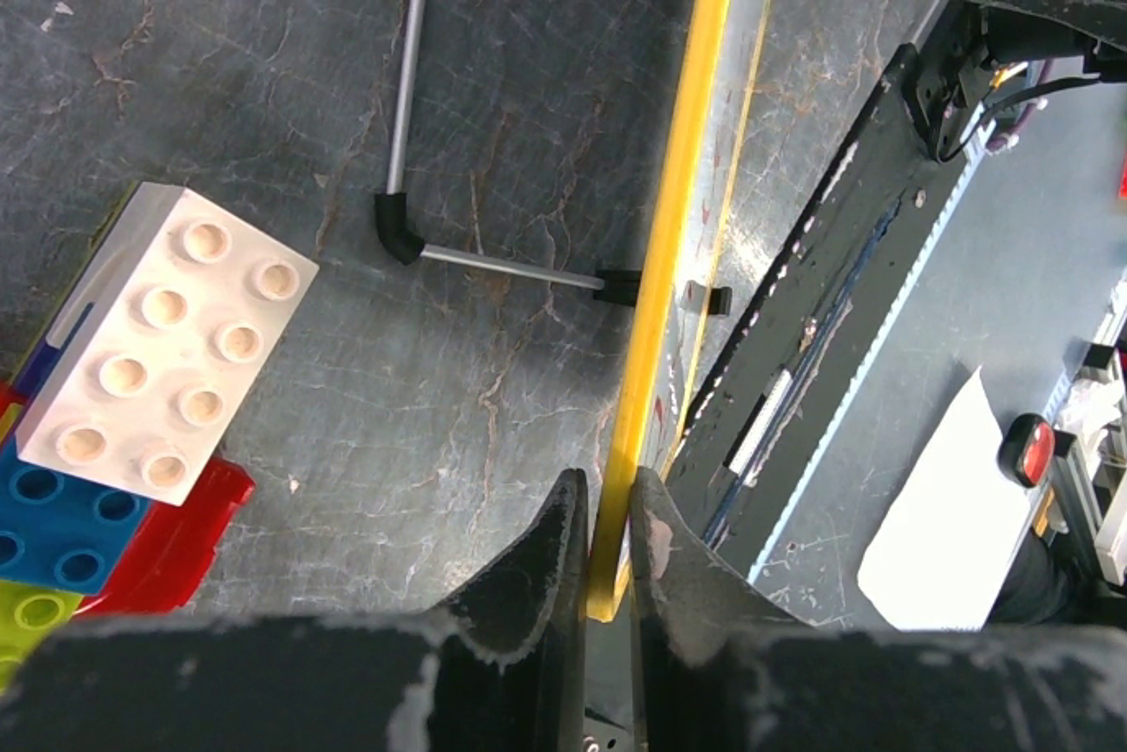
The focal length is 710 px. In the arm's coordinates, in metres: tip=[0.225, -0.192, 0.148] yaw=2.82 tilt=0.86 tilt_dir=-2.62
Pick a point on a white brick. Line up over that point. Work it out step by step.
White brick: pixel (158, 362)
Going straight down, the gripper lands at: (368, 361)
Error right in the picture ≈ -0.071 m
Error up in the picture ≈ 0.025 m
Picture right, in the arm's axes = (cos(yaw), sin(yaw)) = (cos(2.82), sin(2.82)) = (-0.949, 0.316)
Picture up, in the arm's axes = (-sin(yaw), cos(yaw)) = (-0.316, -0.949)
Move = error right × picture right + error up × picture up = -0.071 × (-0.949, 0.316) + 0.025 × (-0.316, -0.949) = (0.059, -0.046) m
Target = tip + move = (0.225, -0.192) + (0.059, -0.046) = (0.284, -0.238) m
Distance to move = √(0.059² + (-0.046)²) = 0.075 m
Lined up before the move (within 0.02 m)? 0.075 ≥ 0.02, so no
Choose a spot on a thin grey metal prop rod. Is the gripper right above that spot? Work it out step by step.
Thin grey metal prop rod: pixel (400, 144)
Going straight down, the gripper lands at: (368, 361)
Error right in the picture ≈ 0.017 m
Error up in the picture ≈ 0.074 m
Picture right, in the arm's axes = (cos(yaw), sin(yaw)) = (cos(2.82), sin(2.82)) = (-0.949, 0.316)
Picture up, in the arm's axes = (-sin(yaw), cos(yaw)) = (-0.316, -0.949)
Move = error right × picture right + error up × picture up = 0.017 × (-0.949, 0.316) + 0.074 × (-0.316, -0.949) = (-0.040, -0.065) m
Target = tip + move = (0.225, -0.192) + (-0.040, -0.065) = (0.185, -0.257) m
Distance to move = √((-0.040)² + (-0.065)²) = 0.076 m
Lined up (within 0.02 m)? 0.076 ≥ 0.02, so no
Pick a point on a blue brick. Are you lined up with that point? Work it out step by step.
Blue brick: pixel (28, 523)
Going straight down, the gripper lands at: (368, 361)
Error right in the picture ≈ -0.100 m
Error up in the picture ≈ -0.011 m
Picture right, in the arm's axes = (cos(yaw), sin(yaw)) = (cos(2.82), sin(2.82)) = (-0.949, 0.316)
Picture up, in the arm's axes = (-sin(yaw), cos(yaw)) = (-0.316, -0.949)
Move = error right × picture right + error up × picture up = -0.100 × (-0.949, 0.316) + (-0.011) × (-0.316, -0.949) = (0.098, -0.021) m
Target = tip + move = (0.225, -0.192) + (0.098, -0.021) = (0.323, -0.213) m
Distance to move = √(0.098² + (-0.021)²) = 0.100 m
Lined up (within 0.02 m)? 0.100 ≥ 0.02, so no
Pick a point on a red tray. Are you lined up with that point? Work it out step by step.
Red tray: pixel (182, 533)
Going straight down, the gripper lands at: (368, 361)
Error right in the picture ≈ -0.069 m
Error up in the picture ≈ -0.037 m
Picture right, in the arm's axes = (cos(yaw), sin(yaw)) = (cos(2.82), sin(2.82)) = (-0.949, 0.316)
Picture up, in the arm's axes = (-sin(yaw), cos(yaw)) = (-0.316, -0.949)
Move = error right × picture right + error up × picture up = -0.069 × (-0.949, 0.316) + (-0.037) × (-0.316, -0.949) = (0.077, 0.013) m
Target = tip + move = (0.225, -0.192) + (0.077, 0.013) = (0.302, -0.179) m
Distance to move = √(0.077² + 0.013²) = 0.078 m
Lined up (within 0.02 m)? 0.078 ≥ 0.02, so no
